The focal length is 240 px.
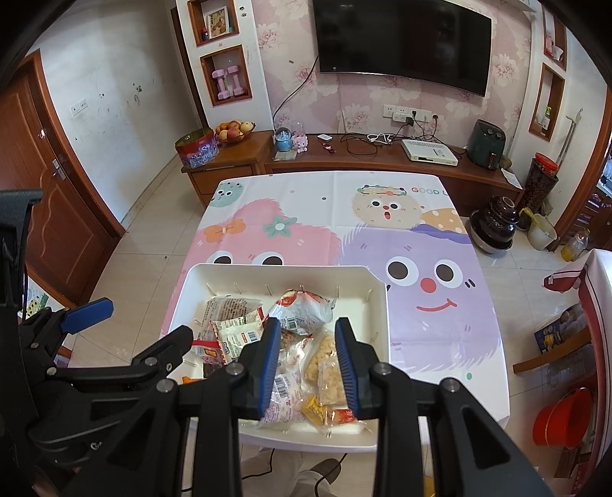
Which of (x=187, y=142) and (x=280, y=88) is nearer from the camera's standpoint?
(x=187, y=142)

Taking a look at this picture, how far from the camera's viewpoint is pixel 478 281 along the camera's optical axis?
382 mm

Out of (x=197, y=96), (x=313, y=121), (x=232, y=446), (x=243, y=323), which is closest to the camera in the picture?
(x=232, y=446)

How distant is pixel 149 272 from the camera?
4.467 feet

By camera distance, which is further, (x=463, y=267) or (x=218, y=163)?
(x=218, y=163)

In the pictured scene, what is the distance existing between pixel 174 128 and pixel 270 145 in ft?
6.015

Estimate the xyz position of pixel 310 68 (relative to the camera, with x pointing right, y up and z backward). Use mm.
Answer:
(20, 1190, -1058)

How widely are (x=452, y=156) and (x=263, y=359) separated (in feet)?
5.097

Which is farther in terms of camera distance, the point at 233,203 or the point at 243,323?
the point at 233,203

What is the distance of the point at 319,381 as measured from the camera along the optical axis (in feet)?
0.906

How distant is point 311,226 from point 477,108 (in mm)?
1605

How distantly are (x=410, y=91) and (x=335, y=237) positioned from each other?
1338 mm

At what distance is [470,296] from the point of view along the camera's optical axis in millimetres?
369

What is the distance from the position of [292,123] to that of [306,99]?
21.3cm

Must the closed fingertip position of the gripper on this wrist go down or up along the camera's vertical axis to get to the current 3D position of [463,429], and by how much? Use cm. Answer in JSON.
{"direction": "down", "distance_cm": 1.6}

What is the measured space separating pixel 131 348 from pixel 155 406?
1.474m

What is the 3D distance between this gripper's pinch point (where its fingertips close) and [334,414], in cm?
22.1

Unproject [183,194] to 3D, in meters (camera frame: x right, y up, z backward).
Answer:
(-1.127, 0.634, -1.862)

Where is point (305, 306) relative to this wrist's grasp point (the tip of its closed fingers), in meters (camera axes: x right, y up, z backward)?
(-0.003, -0.026, -0.202)

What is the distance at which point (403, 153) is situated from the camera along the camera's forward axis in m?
1.237

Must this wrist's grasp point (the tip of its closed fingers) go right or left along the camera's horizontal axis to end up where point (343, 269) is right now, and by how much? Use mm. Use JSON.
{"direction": "right", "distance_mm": 52}

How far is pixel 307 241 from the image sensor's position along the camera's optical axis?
486mm

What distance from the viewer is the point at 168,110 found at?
1932 mm

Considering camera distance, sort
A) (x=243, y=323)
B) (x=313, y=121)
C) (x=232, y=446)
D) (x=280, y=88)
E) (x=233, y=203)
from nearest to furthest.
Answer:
(x=232, y=446)
(x=243, y=323)
(x=233, y=203)
(x=280, y=88)
(x=313, y=121)

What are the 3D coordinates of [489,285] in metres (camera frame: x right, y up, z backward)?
(1.077, -0.130, -1.070)

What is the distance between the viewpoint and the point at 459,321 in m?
0.344

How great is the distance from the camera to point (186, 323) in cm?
34.5
